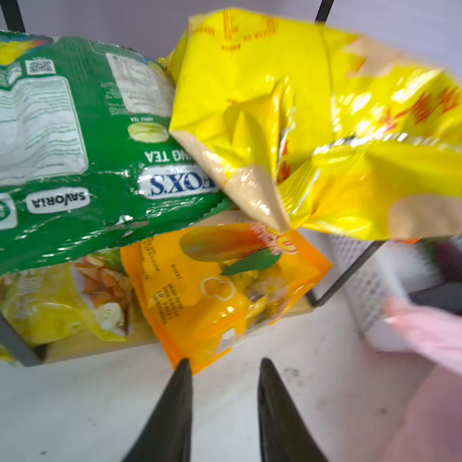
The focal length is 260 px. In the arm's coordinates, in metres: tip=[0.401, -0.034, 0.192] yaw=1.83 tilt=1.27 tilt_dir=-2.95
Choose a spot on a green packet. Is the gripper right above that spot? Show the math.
Green packet: pixel (63, 175)
Going straight down, the gripper lands at: (182, 455)
Offset right in the image ≈ -0.072 m
Offset up in the image ≈ 0.059 m
Image right, in the arm's axes = (cos(yaw), sin(yaw)) = (cos(1.83), sin(1.83)) = (-0.256, 0.967)
Image up, in the arm's axes = (-sin(yaw), cos(yaw)) = (-0.967, -0.256)
Move = offset right · image right + offset up · image up = -0.072 · (-0.256, 0.967) + 0.059 · (-0.967, -0.256) = (-0.039, -0.085) m
New position = tip + move = (0.401, -0.034) + (-0.039, -0.085) = (0.362, -0.119) m
Distance to move = √((-0.039)² + (-0.085)²) = 0.094 m
Lined up (within 0.02 m)? 0.094 ≥ 0.02, so no
